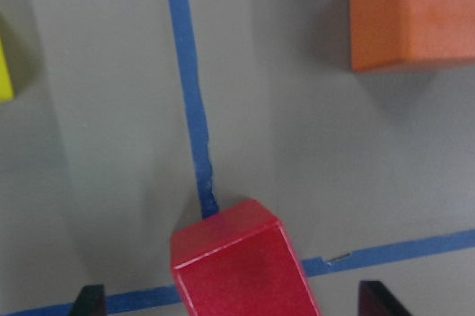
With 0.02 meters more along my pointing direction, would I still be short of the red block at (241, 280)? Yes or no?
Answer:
yes
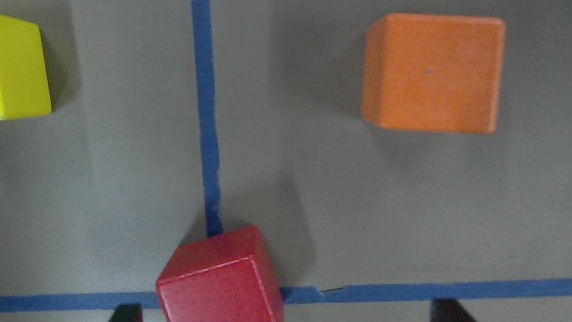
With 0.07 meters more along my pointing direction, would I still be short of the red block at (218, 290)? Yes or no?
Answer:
no
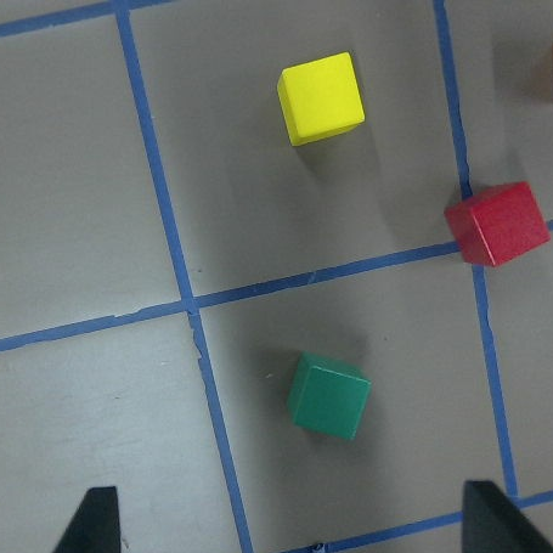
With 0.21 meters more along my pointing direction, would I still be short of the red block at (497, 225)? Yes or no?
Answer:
yes
